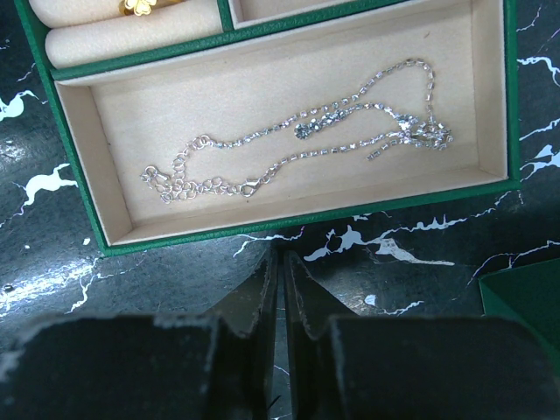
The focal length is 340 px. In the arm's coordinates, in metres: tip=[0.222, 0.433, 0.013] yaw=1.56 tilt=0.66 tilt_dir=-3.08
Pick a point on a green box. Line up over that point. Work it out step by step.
Green box: pixel (36, 31)
Spot straight below the gripper: (279, 256)
Gap right in the picture ≈ -0.080 m
Gap up in the picture ≈ 0.088 m
Picture right, in the arm's axes = (cos(yaw), sin(yaw)) = (cos(1.56), sin(1.56)) = (0.011, 1.000)
Picture up, in the arm's axes = (-sin(yaw), cos(yaw)) = (-1.000, 0.011)
Move = gap right × picture right + gap up × picture up = -0.080 × (0.011, 1.000) + 0.088 × (-1.000, 0.011) = (-0.089, -0.079) m
New position = tip + move = (0.222, 0.433) + (-0.089, -0.079) = (0.133, 0.354) m
Distance to move = √((-0.089)² + (-0.079)²) = 0.119 m
Lined up before moving (within 0.02 m)? 0.119 ≥ 0.02, so no
